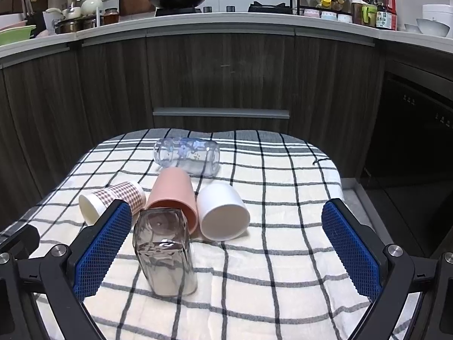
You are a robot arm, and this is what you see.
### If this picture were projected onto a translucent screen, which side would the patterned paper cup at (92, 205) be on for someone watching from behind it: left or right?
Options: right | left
right

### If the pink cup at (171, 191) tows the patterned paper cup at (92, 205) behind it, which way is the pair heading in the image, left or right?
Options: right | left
right

